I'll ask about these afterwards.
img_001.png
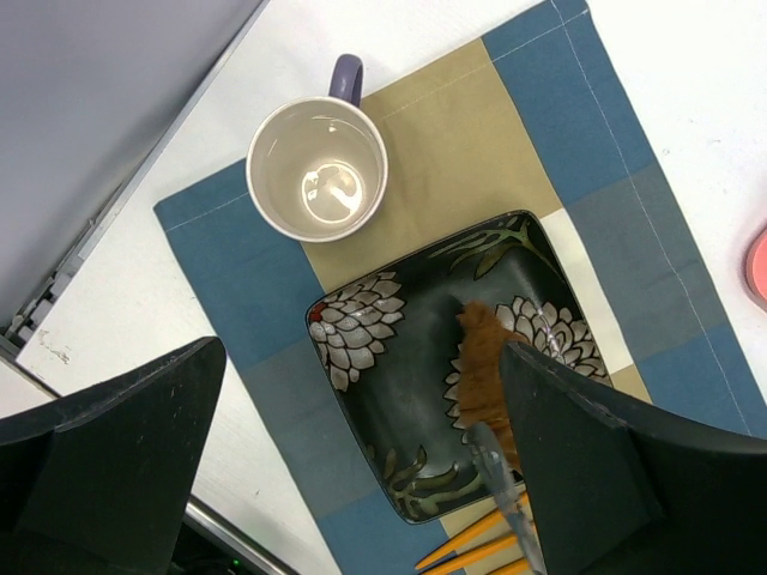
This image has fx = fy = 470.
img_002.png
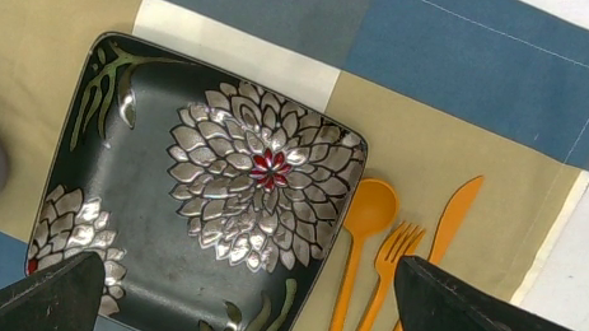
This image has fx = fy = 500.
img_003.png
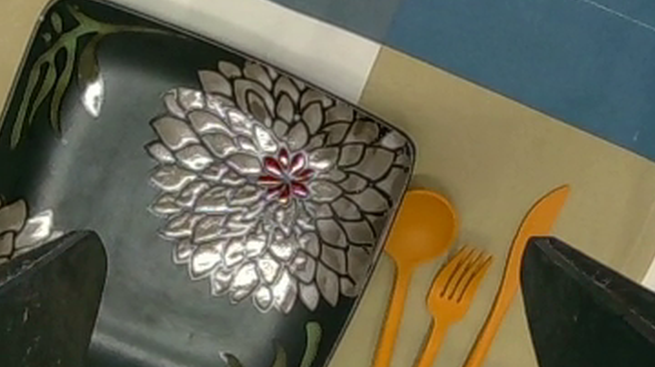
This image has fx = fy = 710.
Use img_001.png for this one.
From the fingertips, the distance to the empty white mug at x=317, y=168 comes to 9.2in.
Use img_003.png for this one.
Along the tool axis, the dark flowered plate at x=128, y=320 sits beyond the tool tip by 3.6in.
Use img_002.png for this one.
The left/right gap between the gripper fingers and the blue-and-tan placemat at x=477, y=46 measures 5.5in right.
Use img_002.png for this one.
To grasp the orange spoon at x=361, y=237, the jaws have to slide right.
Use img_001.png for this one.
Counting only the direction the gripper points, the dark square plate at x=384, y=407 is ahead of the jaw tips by 3.2in.
